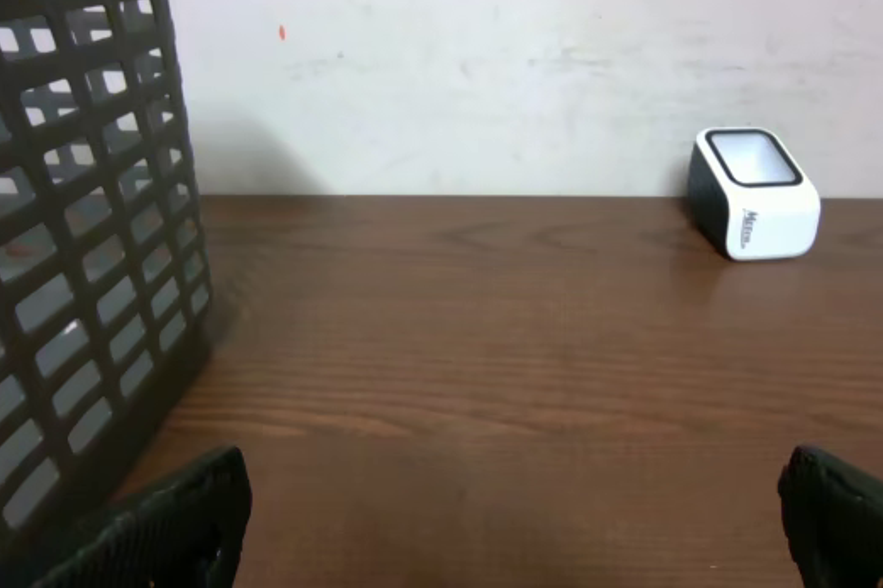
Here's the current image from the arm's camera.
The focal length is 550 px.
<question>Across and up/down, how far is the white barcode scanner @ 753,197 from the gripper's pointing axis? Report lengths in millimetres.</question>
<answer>You'd move 209 millimetres to the right and 69 millimetres down.</answer>
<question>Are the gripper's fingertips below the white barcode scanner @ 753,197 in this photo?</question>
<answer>Yes.</answer>
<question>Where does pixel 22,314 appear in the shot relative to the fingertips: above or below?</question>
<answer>Pixel 22,314 appears above the fingertips in the shot.</answer>
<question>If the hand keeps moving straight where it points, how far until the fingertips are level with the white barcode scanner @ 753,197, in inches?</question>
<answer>15.3 inches in the pointing direction.</answer>
